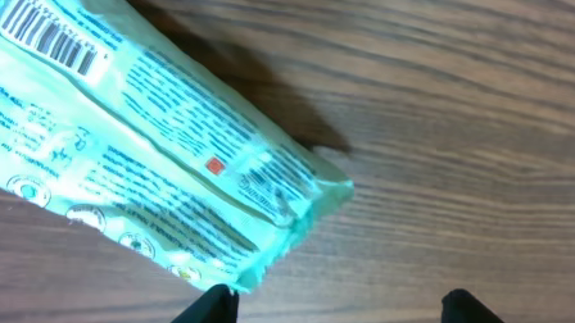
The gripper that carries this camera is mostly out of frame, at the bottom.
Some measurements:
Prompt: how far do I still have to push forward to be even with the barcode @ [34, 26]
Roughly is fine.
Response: 4cm

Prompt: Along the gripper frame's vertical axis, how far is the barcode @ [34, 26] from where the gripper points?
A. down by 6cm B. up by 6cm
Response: B

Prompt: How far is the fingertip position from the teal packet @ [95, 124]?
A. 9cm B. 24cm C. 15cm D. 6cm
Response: A

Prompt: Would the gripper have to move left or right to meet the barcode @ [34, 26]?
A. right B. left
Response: B

